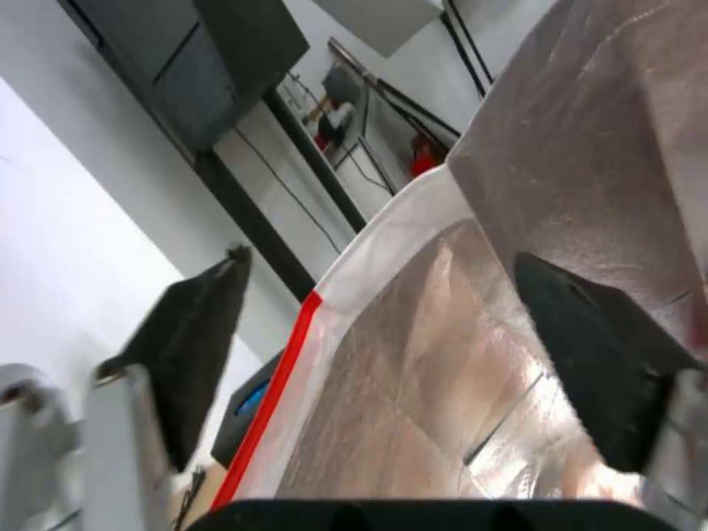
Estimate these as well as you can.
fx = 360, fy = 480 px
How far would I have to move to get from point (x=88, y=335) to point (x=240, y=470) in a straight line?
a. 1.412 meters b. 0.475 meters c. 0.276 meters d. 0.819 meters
d

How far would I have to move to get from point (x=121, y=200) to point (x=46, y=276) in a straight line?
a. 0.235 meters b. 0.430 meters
a

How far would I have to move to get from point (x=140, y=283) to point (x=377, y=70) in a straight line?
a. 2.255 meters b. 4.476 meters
a

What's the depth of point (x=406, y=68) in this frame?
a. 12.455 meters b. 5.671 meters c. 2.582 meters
c

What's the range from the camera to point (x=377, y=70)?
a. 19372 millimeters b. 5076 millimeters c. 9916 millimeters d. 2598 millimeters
d

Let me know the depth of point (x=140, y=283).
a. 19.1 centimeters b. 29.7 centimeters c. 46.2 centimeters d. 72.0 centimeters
d

